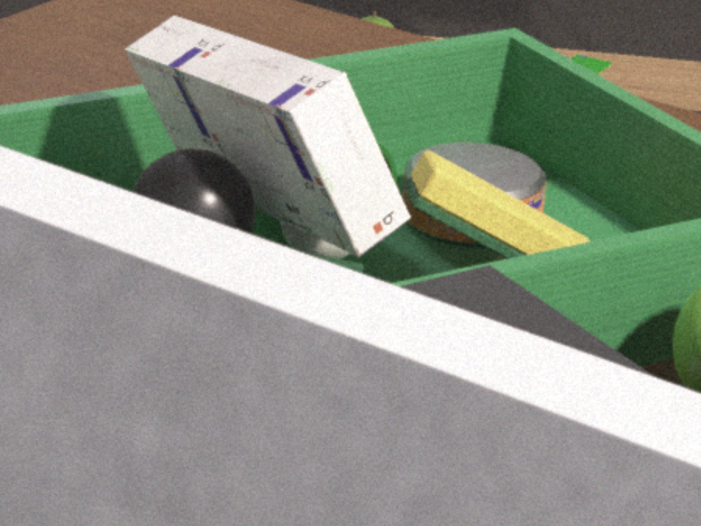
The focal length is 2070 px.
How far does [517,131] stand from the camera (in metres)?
1.36

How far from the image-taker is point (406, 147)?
4.395ft

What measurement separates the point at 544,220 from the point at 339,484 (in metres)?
0.81

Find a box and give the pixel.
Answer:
(273,130)

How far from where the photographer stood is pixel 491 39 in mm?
1338

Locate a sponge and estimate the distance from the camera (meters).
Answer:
(483, 209), 1.117 meters

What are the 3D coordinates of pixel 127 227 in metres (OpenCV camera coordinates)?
(-0.040, -0.006, 0.371)

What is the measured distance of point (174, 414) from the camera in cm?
36.8

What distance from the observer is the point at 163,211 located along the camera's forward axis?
1.239 feet

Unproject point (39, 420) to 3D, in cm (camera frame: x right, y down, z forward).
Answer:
(-5.9, 3.0, 39.0)

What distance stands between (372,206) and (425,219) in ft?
0.63

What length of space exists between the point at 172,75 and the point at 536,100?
31.7 centimetres

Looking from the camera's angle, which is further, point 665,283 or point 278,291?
point 665,283

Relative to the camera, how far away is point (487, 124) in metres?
1.37

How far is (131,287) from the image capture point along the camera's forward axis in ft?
1.19

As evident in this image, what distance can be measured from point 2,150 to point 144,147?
2.764 feet

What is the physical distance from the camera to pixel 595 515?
32.2cm
